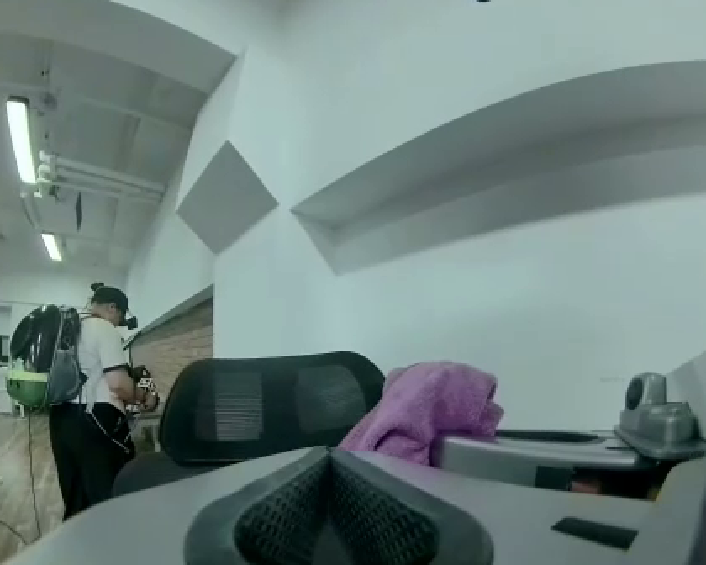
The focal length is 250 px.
Check if point (384, 315) is closer to camera than the cloth near (427, 409). (Y/N)
N

Check if point (269, 192) is closer to camera than the headrest near (271, 406). (Y/N)
N

Check if point (274, 335) is closer to camera than point (168, 288). (Y/N)
Y

Check if point (464, 439) is closer to camera than point (298, 194). (Y/N)
Y

Is the camera more than 22 cm away from point (505, 459)? (Y/N)
N

